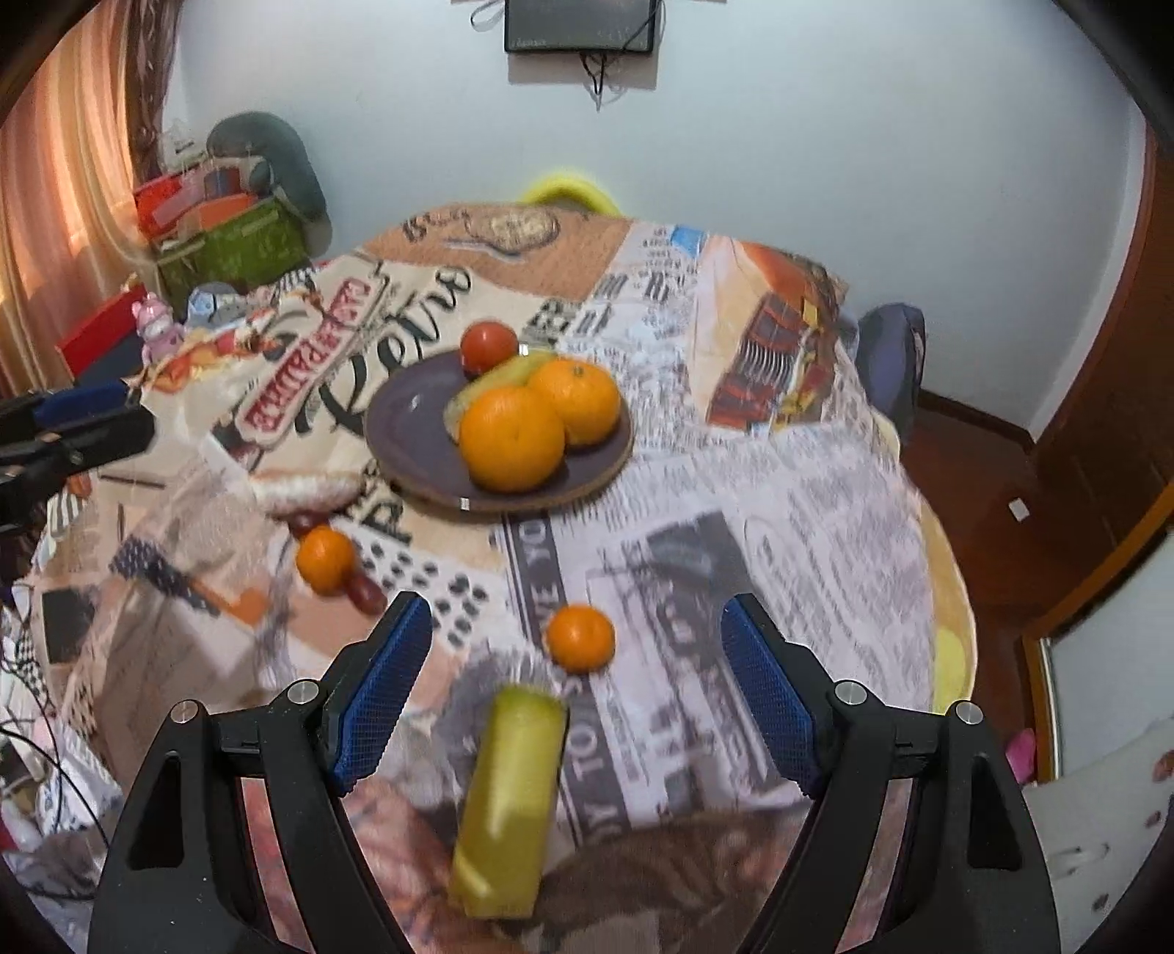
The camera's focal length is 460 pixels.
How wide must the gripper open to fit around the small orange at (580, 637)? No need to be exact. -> about 3 centimeters
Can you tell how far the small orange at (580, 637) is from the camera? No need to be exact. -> about 21 centimeters
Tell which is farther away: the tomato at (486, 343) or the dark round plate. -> the tomato
